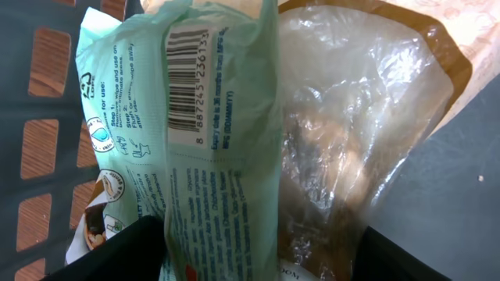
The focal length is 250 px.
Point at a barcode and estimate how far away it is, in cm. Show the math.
Location: (186, 46)
Endpoints: (188, 26), (188, 144)
Apparent size = 144 − 26 = 118 px
Real size ≈ 3.2 cm
Depth = focal length × real size ÷ apparent size = 250 × 3.2 ÷ 118 = 6.8 cm
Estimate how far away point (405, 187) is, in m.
0.110
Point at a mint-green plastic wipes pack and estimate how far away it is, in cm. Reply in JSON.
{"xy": [177, 66], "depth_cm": 6.9}
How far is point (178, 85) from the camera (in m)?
0.070
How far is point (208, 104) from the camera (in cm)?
6.7
